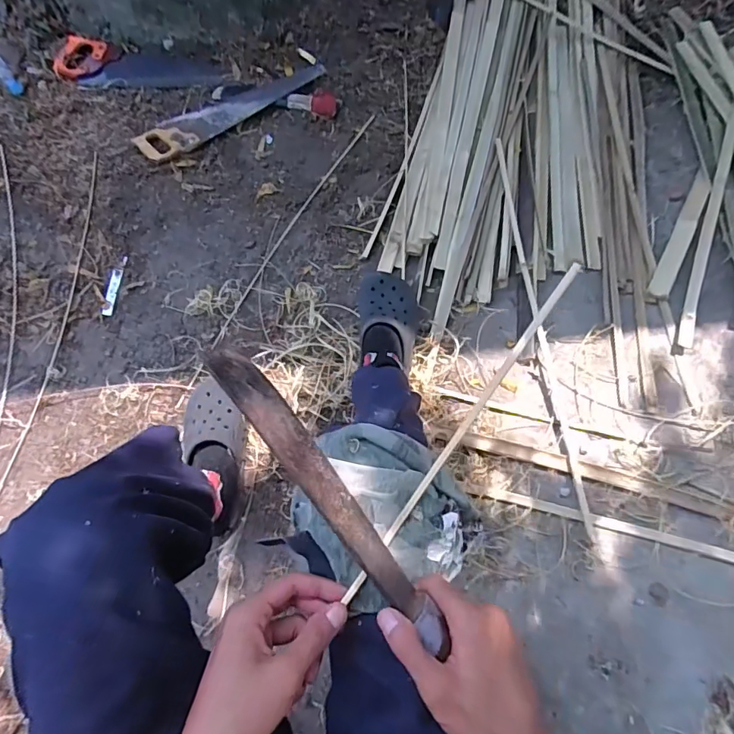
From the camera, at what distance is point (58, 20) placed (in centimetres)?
134.9

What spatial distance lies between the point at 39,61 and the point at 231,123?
56.1 centimetres

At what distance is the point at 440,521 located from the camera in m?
0.43

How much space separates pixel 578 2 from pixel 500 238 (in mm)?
867

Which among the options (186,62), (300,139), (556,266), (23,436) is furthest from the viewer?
(186,62)

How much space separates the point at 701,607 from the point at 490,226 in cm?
82.2

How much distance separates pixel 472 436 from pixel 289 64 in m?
1.12

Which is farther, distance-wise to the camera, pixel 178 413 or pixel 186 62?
pixel 186 62

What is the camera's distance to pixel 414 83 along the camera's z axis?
1.30 meters

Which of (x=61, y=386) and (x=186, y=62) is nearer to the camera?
(x=61, y=386)

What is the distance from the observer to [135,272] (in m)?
1.13

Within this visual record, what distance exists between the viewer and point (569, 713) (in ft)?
2.49

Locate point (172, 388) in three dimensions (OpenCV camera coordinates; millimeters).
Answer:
(-398, 44, 1007)

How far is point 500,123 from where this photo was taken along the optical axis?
3.948ft

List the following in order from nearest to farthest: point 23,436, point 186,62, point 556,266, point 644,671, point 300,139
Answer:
1. point 644,671
2. point 23,436
3. point 556,266
4. point 300,139
5. point 186,62

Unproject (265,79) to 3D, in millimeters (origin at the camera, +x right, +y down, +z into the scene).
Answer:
(-276, -777, 1333)

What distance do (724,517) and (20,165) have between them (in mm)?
1699

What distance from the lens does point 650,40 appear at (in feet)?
4.57

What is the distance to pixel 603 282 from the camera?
1.08m

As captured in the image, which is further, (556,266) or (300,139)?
(300,139)

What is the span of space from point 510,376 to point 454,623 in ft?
2.26

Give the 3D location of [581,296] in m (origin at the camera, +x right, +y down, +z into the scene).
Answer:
(0.475, -0.155, 1.089)

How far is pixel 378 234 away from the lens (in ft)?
3.77
